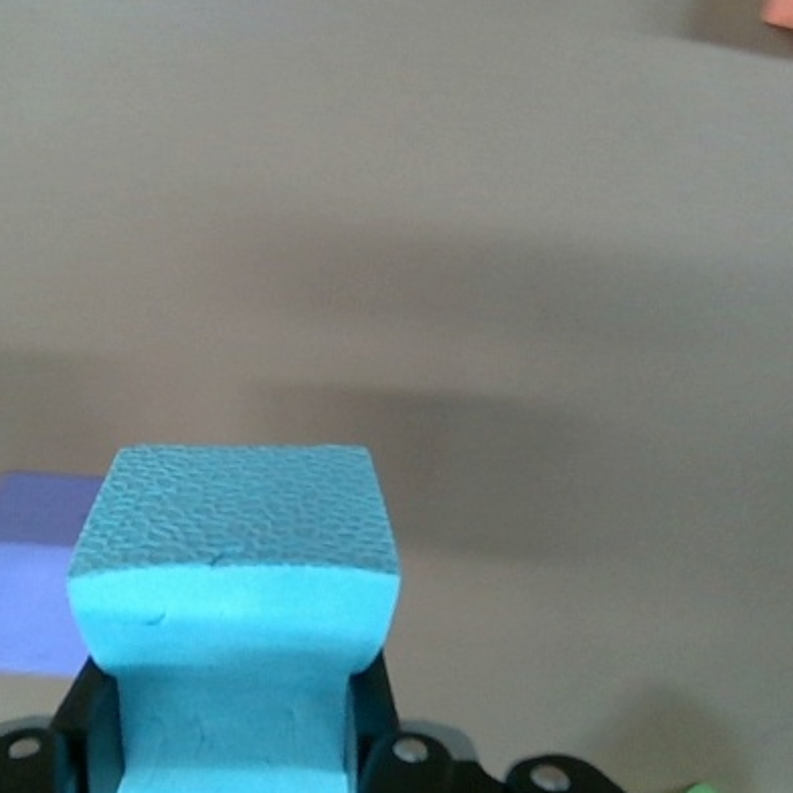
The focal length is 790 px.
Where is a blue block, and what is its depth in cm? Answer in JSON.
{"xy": [13, 553], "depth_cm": 29.0}
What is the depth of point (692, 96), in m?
0.294
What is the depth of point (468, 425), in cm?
34.1
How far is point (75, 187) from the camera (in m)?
0.302
